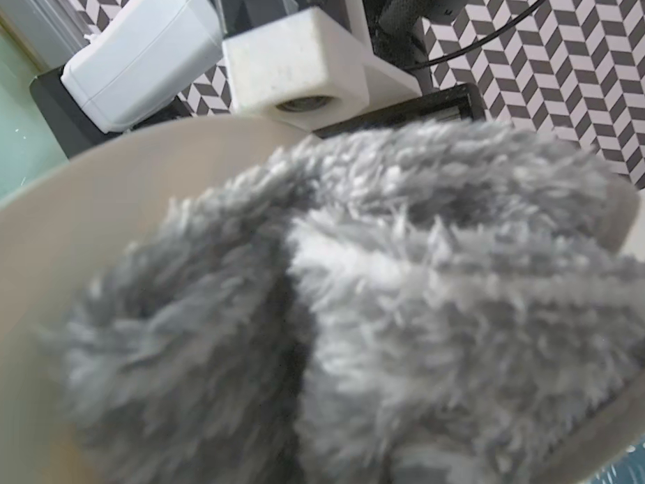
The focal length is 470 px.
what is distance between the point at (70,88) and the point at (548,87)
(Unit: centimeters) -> About 54.5 centimeters apart.
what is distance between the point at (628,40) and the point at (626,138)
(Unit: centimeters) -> About 12.6 centimeters apart.
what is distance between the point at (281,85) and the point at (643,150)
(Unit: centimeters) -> About 65.2 centimeters apart.
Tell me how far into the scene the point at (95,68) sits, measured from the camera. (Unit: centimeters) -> About 35.3 centimeters.
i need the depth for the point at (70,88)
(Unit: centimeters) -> Somewhere near 37.4 centimeters.
